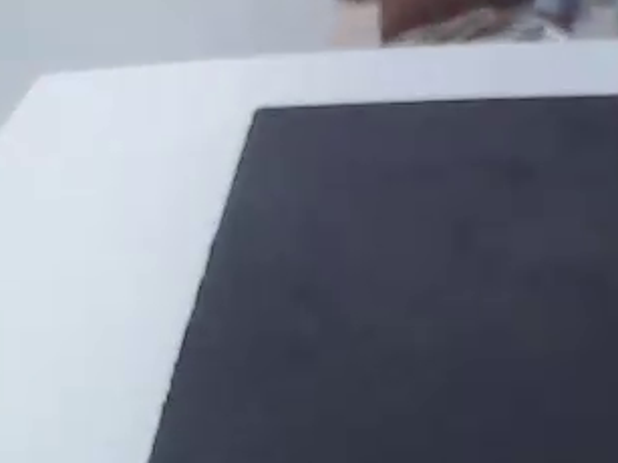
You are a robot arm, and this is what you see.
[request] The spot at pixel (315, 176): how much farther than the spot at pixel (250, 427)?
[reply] Around 25.4 cm
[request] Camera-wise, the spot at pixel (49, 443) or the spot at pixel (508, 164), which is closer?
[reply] The spot at pixel (49, 443)
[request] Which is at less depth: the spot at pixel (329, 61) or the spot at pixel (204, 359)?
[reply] The spot at pixel (204, 359)
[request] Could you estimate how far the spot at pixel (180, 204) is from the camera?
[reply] Around 88.3 cm
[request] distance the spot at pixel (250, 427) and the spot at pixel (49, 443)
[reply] Around 12.7 cm
